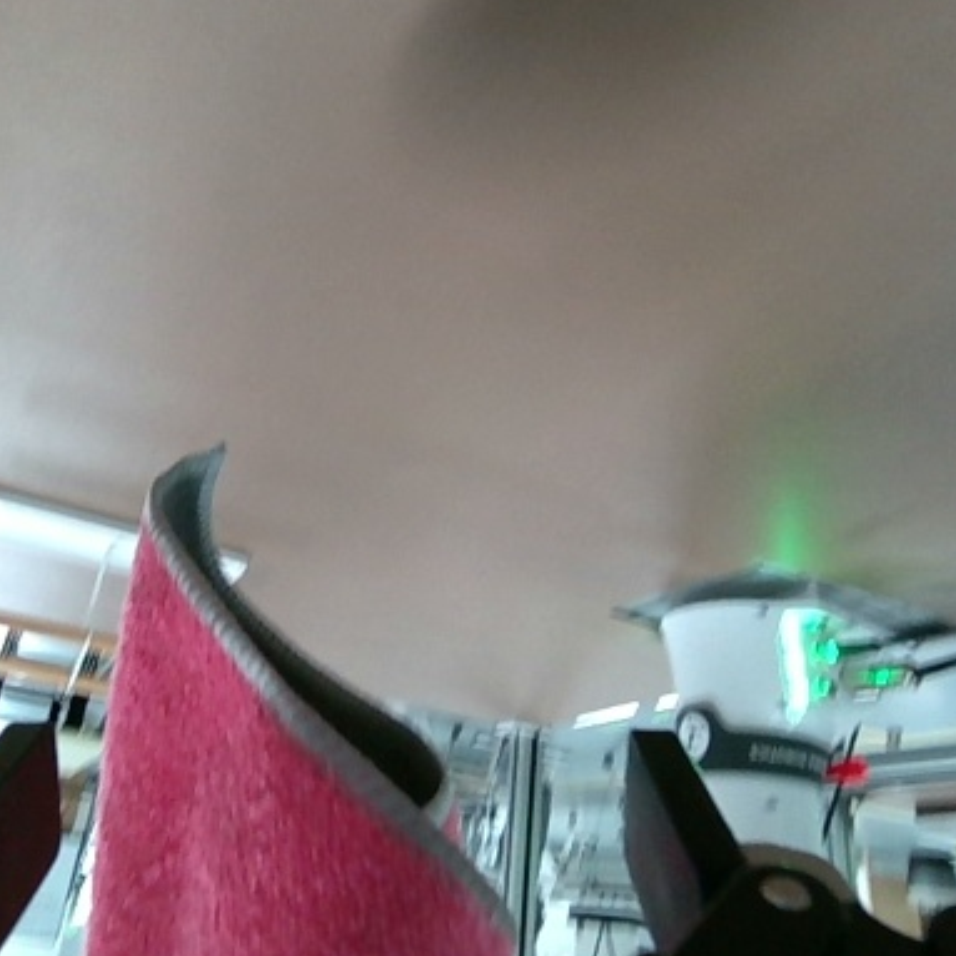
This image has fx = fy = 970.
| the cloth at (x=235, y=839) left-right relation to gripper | left |
